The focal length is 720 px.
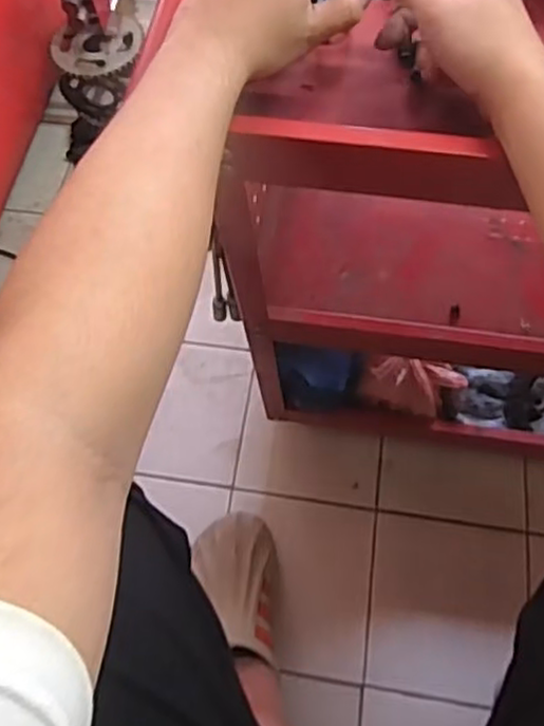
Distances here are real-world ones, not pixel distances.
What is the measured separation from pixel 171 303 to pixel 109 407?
0.191 ft

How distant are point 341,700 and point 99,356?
2.851 feet

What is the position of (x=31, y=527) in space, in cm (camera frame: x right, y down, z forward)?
(-7.1, 4.5, 23.4)

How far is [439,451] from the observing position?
1.11m

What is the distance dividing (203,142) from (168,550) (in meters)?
0.35

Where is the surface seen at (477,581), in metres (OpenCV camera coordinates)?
(0.276, 0.270, 1.050)

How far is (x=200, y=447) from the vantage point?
1143mm

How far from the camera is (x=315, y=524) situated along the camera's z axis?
3.540ft

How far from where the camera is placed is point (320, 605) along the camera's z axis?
3.450ft

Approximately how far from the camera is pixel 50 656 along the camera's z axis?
8.93 inches

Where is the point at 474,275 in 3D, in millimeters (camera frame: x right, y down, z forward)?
(220, -101, 772)

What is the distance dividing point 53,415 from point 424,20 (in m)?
0.32

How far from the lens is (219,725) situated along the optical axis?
56.9 centimetres

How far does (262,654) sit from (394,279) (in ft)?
1.54

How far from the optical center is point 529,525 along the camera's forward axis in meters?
1.06

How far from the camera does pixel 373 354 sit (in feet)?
3.17

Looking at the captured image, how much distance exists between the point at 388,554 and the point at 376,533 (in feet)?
0.10

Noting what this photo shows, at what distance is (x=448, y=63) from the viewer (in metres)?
0.41
